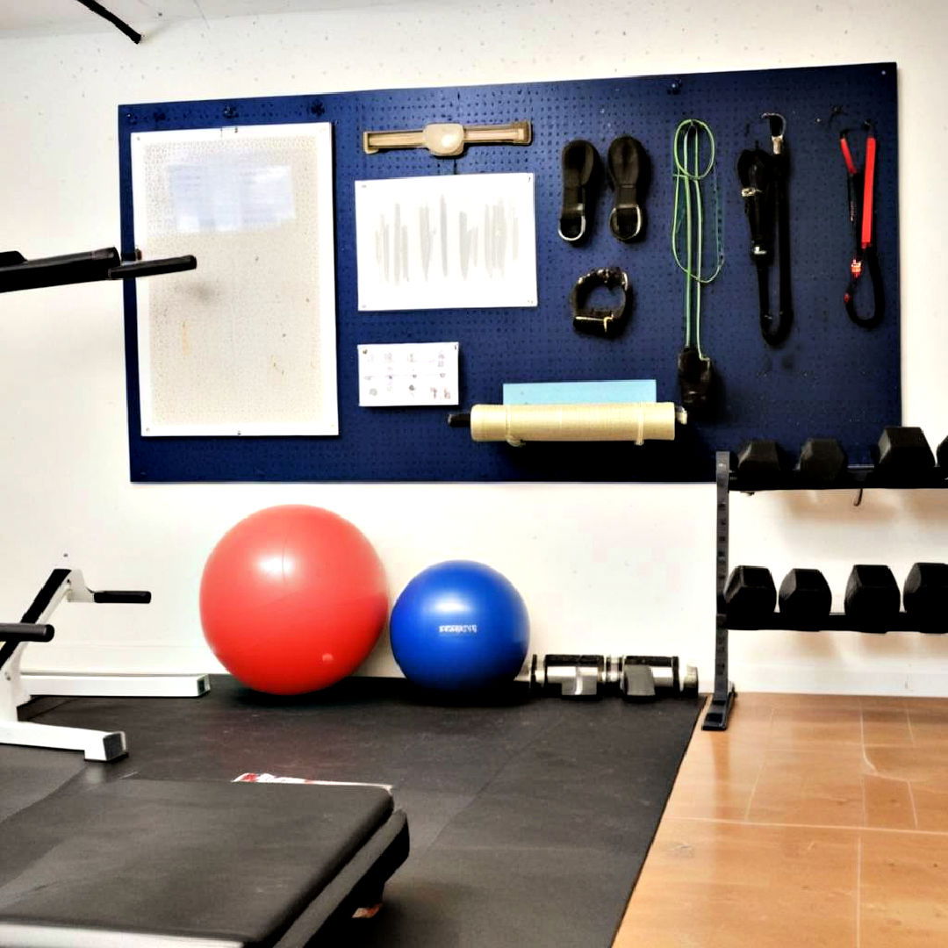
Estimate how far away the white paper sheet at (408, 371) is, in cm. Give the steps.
Opposite edges: (358, 376), (459, 374)
True size ≈ 36.0 cm
Size in the image = √((459 - 358)² + (376 - 374)²) = 101 px
Focal length ≈ 1260 px
Distance from the camera = focal length × true size / size in the image = 1260 × 36.0 / 101 = 449.1 cm
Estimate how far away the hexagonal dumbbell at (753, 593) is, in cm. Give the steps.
Opposite edges: (746, 565), (746, 627)
True size ≈ 18.5 cm
Size in the image = 627 - 565 = 62 px
Distance from the camera = focal length × true size / size in the image = 1260 × 18.5 / 62 = 376.0 cm
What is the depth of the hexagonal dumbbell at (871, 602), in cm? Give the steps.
Opposite edges: (871, 565), (871, 632)
True size ≈ 19.7 cm
Size in the image = 632 - 565 = 67 px
Distance from the camera = focal length × true size / size in the image = 1260 × 19.7 / 67 = 370.5 cm
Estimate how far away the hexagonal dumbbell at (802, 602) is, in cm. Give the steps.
Opposite edges: (804, 568), (804, 627)
True size ≈ 17.5 cm
Size in the image = 627 - 568 = 59 px
Distance from the camera = focal length × true size / size in the image = 1260 × 17.5 / 59 = 373.7 cm
